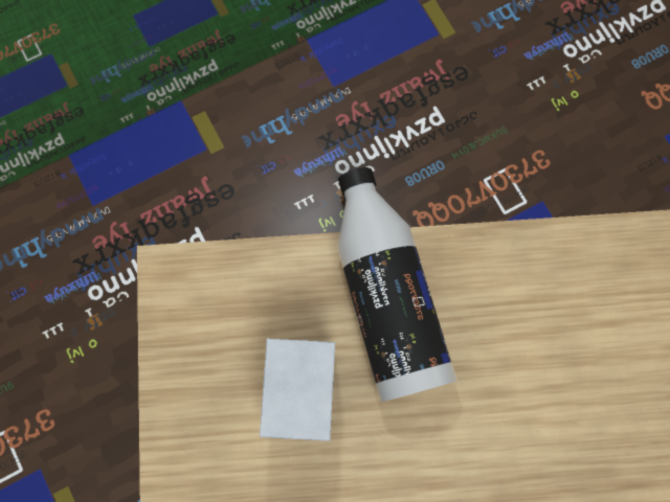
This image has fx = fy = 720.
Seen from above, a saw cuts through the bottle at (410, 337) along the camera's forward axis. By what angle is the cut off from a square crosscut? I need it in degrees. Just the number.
75

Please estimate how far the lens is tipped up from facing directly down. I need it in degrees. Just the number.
12

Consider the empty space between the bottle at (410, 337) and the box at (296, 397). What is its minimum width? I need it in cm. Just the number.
2.4

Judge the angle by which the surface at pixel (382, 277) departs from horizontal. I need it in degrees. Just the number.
11

